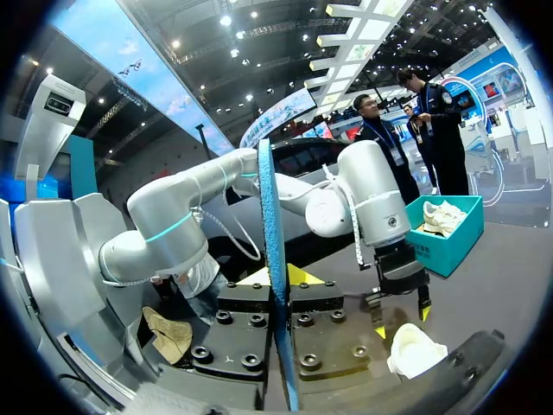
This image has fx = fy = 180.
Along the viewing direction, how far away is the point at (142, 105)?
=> From where the picture was taken, the point at (142, 105) is about 3.85 m away.
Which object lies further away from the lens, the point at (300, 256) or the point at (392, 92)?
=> In terms of distance to the camera, between the point at (300, 256) and the point at (392, 92) the larger belongs to the point at (392, 92).
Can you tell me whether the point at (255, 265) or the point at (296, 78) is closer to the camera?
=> From the camera's viewpoint, the closer of the point at (255, 265) and the point at (296, 78) is the point at (255, 265).
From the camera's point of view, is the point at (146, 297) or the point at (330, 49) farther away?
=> Between the point at (330, 49) and the point at (146, 297), the one lying at greater depth is the point at (330, 49).
